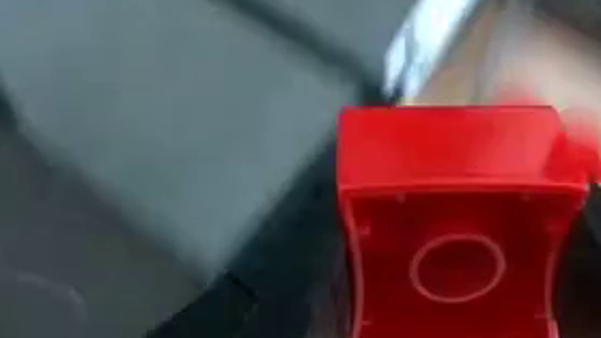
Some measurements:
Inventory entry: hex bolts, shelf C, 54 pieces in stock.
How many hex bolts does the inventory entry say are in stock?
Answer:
The entry says there are 54 pieces in stock.
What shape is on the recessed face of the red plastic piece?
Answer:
A raised ring is on the recessed face of the red plastic piece.
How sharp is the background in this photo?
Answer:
Very blurry
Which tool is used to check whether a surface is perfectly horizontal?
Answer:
A spirit level
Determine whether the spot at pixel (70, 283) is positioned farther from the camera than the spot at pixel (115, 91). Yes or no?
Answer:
no
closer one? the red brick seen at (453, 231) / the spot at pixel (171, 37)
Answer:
the red brick seen at (453, 231)
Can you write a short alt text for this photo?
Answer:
A bright red plastic piece stands out in front of a blurred background of grey and dark surfaces.
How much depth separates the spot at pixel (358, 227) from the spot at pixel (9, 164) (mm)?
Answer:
450 millimetres
